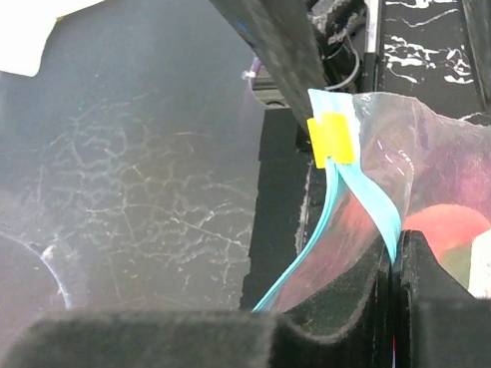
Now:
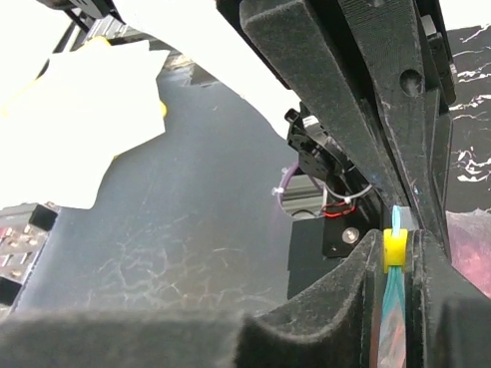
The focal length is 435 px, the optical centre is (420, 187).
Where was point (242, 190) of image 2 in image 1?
[208, 71]
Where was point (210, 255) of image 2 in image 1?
[173, 139]
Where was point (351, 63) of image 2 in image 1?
moved
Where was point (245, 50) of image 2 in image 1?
out of view
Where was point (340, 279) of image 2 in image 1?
on the gripper
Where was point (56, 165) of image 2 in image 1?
out of view
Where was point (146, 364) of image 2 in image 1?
on the gripper
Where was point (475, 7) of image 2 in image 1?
out of view
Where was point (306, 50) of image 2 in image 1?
out of view
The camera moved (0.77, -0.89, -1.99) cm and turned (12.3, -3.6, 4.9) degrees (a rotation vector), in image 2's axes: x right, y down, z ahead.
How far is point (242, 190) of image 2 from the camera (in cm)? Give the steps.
Same point in image 1: (208, 71)
Lens distortion: small
With the camera's turn undone = (208, 71) rotated by (-12.3, 3.6, -4.9) degrees = (242, 185)
Disparity in y = 185 - 190 = -5 px, too small to triangulate
Estimated depth ~ 57.2 cm
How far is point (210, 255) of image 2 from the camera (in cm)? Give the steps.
Same point in image 1: (173, 139)
Lens distortion: small
With the camera's turn undone = (173, 139) rotated by (-12.3, 3.6, -4.9) degrees = (208, 252)
Disparity in y = 252 - 255 = -3 px, too small to triangulate
Estimated depth ~ 52.8 cm
